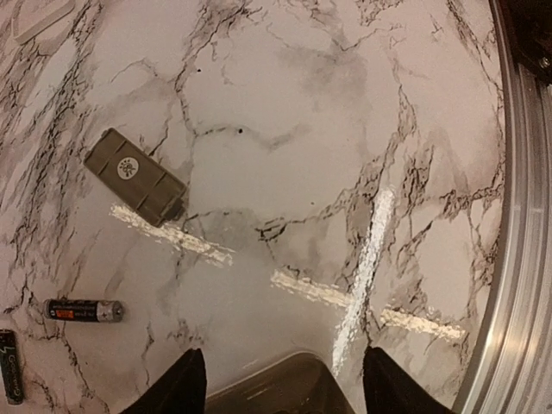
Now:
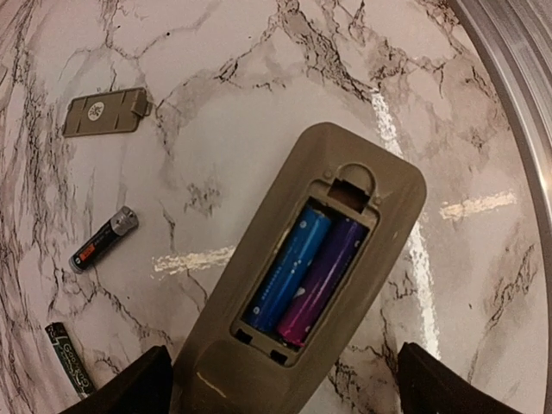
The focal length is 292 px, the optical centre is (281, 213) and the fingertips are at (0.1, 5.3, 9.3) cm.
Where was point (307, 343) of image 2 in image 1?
out of view
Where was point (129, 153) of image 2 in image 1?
[141, 246]
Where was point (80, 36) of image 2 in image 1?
[156, 46]
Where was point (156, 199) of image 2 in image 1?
[146, 309]
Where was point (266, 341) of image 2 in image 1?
out of view
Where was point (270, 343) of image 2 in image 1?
out of view
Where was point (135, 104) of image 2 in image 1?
[168, 209]
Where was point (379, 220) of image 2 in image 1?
out of view
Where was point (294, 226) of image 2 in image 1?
out of view
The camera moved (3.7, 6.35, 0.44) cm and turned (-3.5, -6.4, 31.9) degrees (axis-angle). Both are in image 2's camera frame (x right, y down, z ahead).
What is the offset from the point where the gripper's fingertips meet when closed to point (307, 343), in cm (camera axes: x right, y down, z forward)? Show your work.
Match in image 1: out of view, so can't triangulate
Depth by eye ≈ 8.5 cm
Right of the camera ≈ 0.8 cm
Down from the camera ≈ 4.1 cm
Offset = (right, down, depth) - fingertips = (0.8, 4.1, 8.5) - (0.1, 5.3, 9.3) = (0.7, -1.2, -0.8) cm
Between the fingers? maybe
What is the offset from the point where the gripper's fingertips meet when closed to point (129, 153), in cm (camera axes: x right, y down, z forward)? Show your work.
Match in image 1: (141, 246)
Lens distortion: too large to triangulate
Depth by eye ≈ 12.4 cm
Right of the camera ≈ -7.2 cm
Down from the camera ≈ -2.9 cm
Offset = (right, down, depth) - fingertips = (-7.2, -2.9, 12.4) - (0.1, 5.3, 9.3) = (-7.3, -8.2, 3.1) cm
Between the fingers? no
